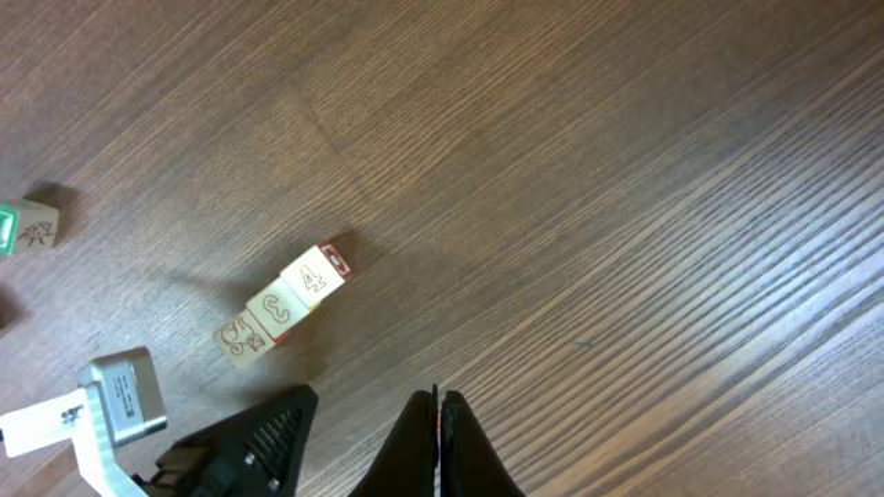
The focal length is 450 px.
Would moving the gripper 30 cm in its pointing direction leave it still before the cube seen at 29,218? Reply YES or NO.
NO
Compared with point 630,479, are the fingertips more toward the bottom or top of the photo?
The fingertips are closer to the top edge than point 630,479.
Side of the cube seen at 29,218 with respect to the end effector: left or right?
Left, I think.
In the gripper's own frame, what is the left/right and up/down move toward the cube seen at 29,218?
It's 26.5 cm left and 3.1 cm down in the gripper's frame.
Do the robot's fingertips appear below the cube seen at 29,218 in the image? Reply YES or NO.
YES.
